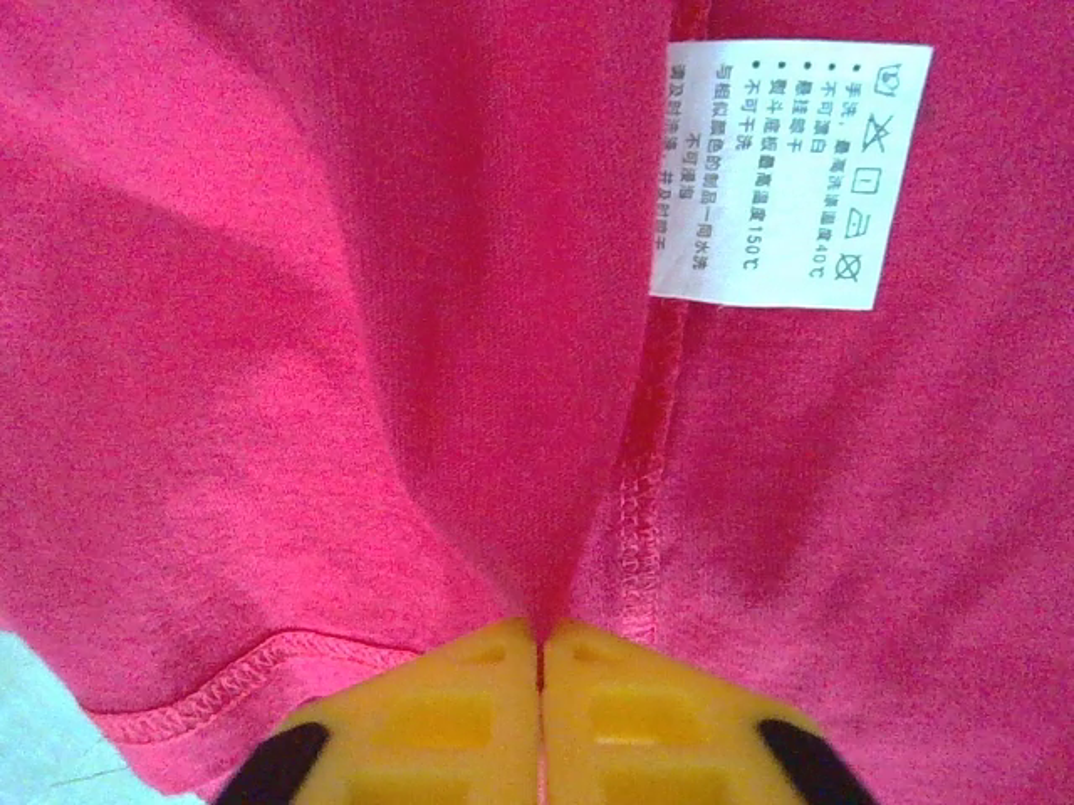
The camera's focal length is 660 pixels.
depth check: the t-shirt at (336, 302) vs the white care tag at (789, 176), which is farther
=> The t-shirt.
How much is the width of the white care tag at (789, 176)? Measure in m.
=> 0.029 metres.
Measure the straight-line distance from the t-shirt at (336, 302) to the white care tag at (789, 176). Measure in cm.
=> 6.9 centimetres.
